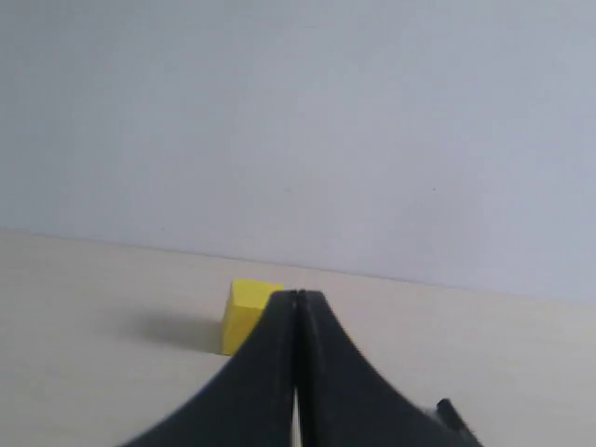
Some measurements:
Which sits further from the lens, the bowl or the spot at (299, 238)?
No bowl in view.
